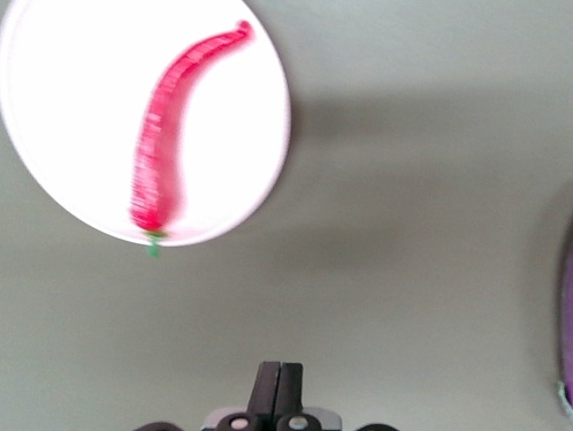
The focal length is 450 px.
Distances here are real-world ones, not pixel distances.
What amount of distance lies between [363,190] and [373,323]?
0.382 feet

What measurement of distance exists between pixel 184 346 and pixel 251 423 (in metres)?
0.290

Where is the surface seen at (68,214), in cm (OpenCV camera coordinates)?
(-17.2, 0.0, 35.9)

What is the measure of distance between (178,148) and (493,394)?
1.107 ft

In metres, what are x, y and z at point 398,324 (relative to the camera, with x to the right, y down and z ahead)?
(0.094, 0.091, 0.368)

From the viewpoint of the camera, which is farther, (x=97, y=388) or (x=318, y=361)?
(x=97, y=388)

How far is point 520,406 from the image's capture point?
38.5 cm

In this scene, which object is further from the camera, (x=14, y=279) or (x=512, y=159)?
(x=14, y=279)

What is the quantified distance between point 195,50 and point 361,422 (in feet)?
1.127

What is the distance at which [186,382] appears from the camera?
402 millimetres

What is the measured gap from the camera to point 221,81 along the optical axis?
0.304 m

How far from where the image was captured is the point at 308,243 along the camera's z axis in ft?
1.150

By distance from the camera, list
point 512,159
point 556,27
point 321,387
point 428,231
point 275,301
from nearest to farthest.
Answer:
point 556,27, point 512,159, point 428,231, point 275,301, point 321,387

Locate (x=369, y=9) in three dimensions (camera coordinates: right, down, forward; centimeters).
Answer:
(5.4, -13.2, 28.4)

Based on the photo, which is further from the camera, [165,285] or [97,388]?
[97,388]

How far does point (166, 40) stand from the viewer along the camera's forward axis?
0.298 metres

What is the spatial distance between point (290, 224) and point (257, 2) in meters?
0.156

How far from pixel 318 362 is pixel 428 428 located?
0.407 feet

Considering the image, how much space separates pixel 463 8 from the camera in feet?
0.911

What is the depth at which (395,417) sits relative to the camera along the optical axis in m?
0.398

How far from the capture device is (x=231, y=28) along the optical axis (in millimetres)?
289

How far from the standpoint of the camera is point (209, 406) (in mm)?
409

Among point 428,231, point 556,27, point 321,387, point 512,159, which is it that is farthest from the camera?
point 321,387
